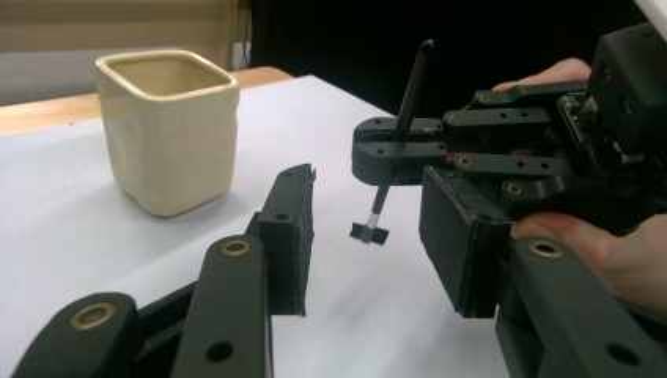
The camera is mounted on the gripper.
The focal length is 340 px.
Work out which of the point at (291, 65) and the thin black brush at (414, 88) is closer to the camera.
the thin black brush at (414, 88)
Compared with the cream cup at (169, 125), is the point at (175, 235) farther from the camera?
yes
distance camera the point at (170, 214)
27.5 centimetres
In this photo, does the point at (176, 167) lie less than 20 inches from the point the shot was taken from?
yes
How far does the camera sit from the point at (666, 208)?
13.4 centimetres
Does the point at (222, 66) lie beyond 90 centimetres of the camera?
yes
